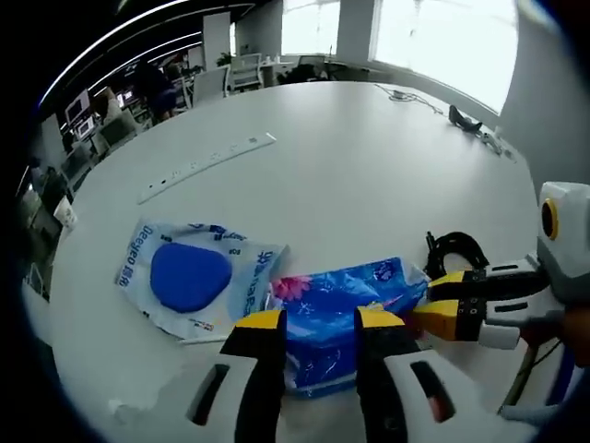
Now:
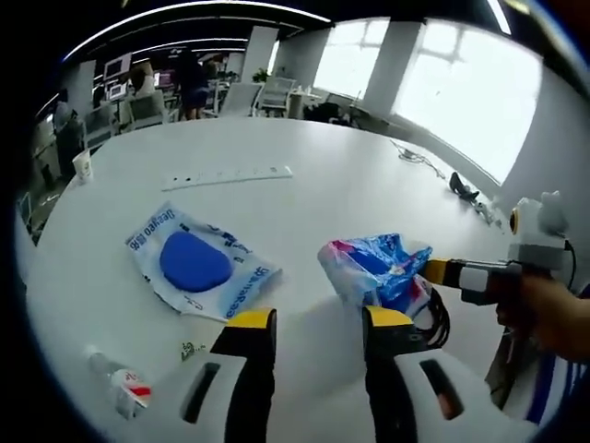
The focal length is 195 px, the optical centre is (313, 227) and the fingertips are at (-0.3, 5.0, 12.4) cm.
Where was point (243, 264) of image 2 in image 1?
[241, 255]
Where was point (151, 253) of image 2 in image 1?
[141, 282]
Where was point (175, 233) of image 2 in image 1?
[159, 249]
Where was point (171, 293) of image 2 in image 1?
[174, 320]
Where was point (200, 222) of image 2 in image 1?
[181, 226]
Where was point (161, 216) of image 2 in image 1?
[139, 236]
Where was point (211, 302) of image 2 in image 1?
[220, 315]
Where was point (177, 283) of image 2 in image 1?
[177, 307]
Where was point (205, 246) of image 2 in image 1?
[194, 251]
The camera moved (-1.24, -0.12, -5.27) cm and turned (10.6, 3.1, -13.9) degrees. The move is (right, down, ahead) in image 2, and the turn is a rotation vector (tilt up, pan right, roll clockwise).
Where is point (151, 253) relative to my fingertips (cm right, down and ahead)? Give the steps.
In image 1: (141, 282)
Lens distortion: too large to triangulate
Estimated depth: about 19.4 cm
Right of the camera: about -21.8 cm
Down from the camera: about 3.5 cm
Offset = (right, down, depth) - fingertips = (-21.8, 3.5, 19.4) - (-0.3, 5.0, 12.4) = (-21.5, -1.5, 7.0) cm
Between the fingers? no
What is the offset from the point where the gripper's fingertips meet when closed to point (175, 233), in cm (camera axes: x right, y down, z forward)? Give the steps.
In image 1: (159, 249)
Lens distortion: too large to triangulate
Estimated depth: about 22.7 cm
Right of the camera: about -19.6 cm
Down from the camera: about 1.0 cm
Offset = (right, down, depth) - fingertips = (-19.6, 1.0, 22.7) - (-0.3, 5.0, 12.4) = (-19.3, -4.0, 10.3) cm
Between the fingers? no
